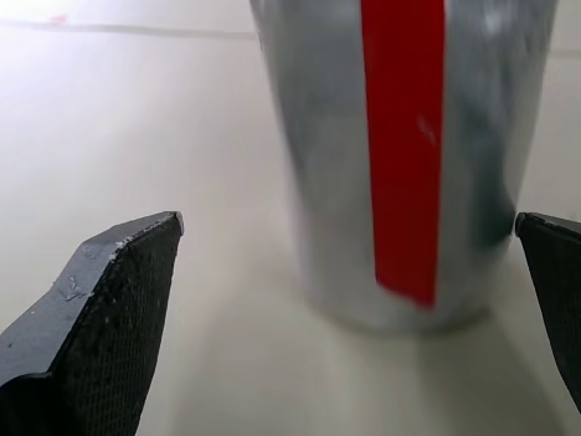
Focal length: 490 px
distance camera to point <291, 77>:
7.1 cm
point <386, 215> range from camera:
8.3 cm
nearer the camera, point <309, 304> or point <436, 49>:
Point <436, 49>
